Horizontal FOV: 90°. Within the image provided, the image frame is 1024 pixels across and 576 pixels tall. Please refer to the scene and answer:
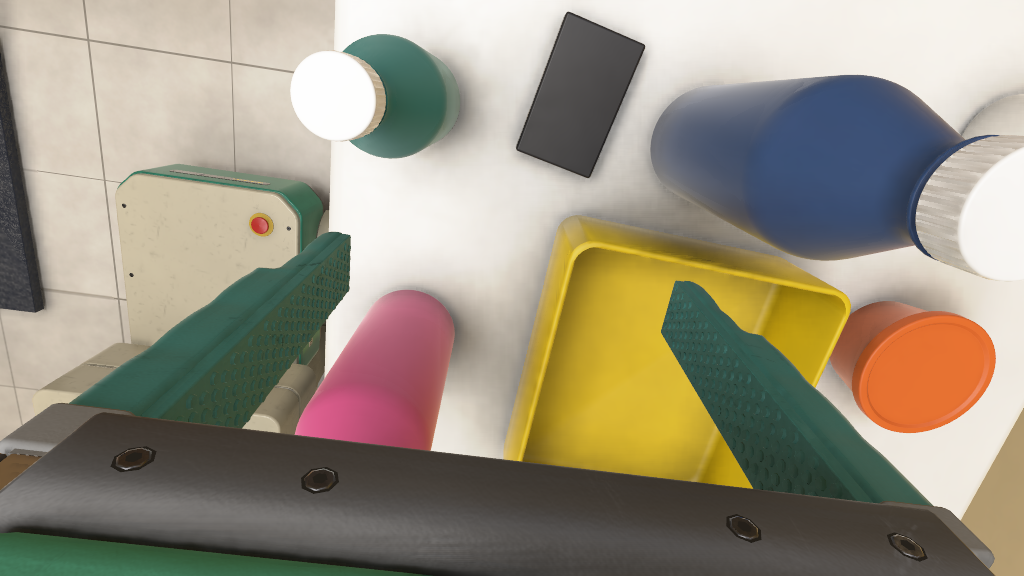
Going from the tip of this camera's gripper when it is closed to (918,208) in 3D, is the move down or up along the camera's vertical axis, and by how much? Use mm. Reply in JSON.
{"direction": "up", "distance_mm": 22}

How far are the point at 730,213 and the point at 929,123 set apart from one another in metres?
0.09

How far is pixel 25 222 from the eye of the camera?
47.86 inches

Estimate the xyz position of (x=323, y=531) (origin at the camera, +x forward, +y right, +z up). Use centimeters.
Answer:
(6.1, -2.2, -2.9)

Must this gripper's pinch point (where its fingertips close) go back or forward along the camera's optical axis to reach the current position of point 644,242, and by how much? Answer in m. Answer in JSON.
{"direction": "forward", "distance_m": 0.118}

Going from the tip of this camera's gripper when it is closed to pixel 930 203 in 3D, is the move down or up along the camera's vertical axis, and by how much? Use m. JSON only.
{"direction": "up", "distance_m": 0.023}

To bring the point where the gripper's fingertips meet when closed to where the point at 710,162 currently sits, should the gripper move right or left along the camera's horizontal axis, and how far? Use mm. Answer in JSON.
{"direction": "right", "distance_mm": 97}

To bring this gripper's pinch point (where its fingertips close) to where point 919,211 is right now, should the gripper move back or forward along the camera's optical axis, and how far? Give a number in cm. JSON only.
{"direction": "back", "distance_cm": 5.9}

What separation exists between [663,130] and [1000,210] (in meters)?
0.21

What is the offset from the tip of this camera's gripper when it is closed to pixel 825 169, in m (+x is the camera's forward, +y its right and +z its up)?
(-0.026, 0.111, 0.041)

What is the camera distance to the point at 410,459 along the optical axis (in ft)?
0.24

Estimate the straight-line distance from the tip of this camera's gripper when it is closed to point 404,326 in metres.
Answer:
0.14

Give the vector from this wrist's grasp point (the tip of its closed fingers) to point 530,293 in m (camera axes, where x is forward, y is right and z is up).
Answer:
(0.188, 0.014, -0.005)

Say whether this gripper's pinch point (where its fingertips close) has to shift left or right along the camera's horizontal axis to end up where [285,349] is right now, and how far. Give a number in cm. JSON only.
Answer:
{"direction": "left", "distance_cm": 6.5}

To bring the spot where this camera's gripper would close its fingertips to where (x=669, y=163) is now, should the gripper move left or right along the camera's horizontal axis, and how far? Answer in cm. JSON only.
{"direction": "right", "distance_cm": 9.7}

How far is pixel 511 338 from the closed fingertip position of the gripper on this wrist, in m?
0.20

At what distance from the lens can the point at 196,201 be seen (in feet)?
3.30

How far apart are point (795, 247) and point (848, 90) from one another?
0.06m

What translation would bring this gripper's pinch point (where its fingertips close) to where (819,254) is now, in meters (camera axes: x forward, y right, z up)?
(0.002, 0.126, 0.012)

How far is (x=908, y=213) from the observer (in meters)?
0.15
